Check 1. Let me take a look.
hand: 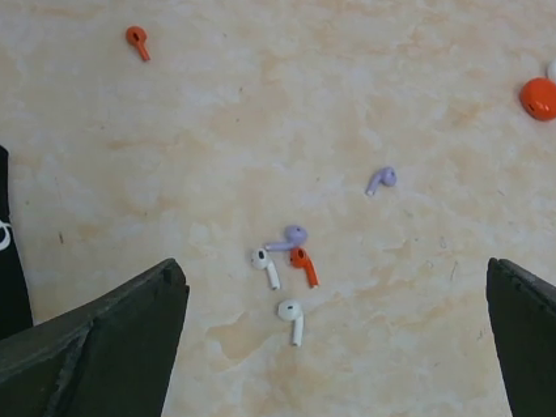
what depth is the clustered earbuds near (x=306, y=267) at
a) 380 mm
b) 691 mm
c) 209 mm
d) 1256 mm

a)

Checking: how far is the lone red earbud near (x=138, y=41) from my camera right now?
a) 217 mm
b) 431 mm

b)

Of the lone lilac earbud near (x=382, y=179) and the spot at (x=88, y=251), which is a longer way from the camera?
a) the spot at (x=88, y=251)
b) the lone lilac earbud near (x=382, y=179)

b)

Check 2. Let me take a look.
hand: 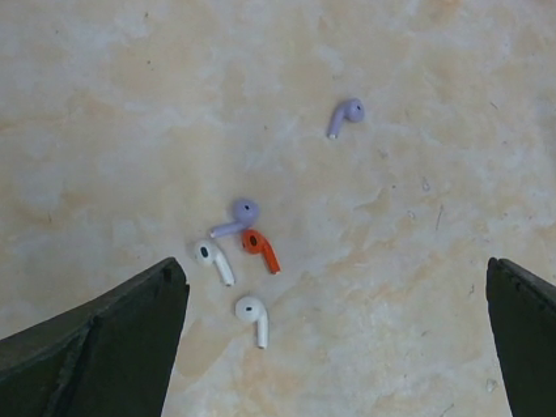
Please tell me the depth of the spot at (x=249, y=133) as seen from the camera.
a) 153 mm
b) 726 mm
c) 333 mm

c)

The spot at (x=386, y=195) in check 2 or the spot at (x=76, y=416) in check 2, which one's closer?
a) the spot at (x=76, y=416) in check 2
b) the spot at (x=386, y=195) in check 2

a)

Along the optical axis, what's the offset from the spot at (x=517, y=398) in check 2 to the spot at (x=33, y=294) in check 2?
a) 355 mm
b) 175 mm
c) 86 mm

b)

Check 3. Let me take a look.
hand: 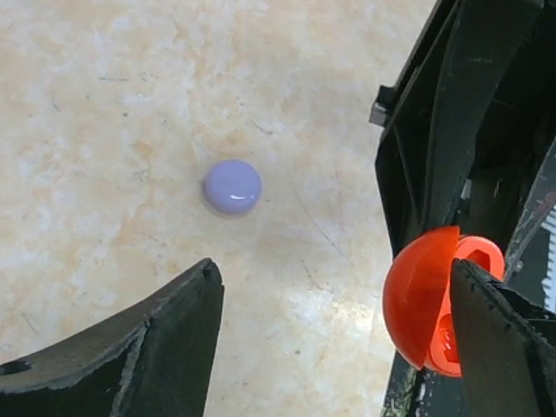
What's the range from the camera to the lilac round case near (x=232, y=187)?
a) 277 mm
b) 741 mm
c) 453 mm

c)

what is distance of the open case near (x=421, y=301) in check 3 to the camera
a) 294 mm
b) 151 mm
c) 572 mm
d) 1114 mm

b)

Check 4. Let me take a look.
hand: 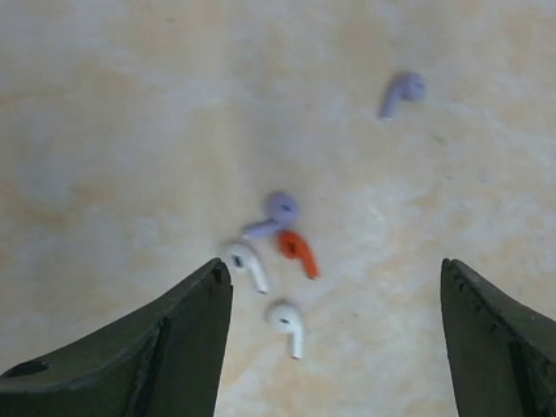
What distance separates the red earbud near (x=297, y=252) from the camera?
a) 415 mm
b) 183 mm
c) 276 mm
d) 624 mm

c)

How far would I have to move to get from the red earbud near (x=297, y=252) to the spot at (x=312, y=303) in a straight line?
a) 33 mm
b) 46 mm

a)

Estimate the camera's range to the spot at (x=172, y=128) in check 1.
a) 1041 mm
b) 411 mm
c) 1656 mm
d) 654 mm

b)

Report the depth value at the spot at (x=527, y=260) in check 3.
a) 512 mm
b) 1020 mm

a)

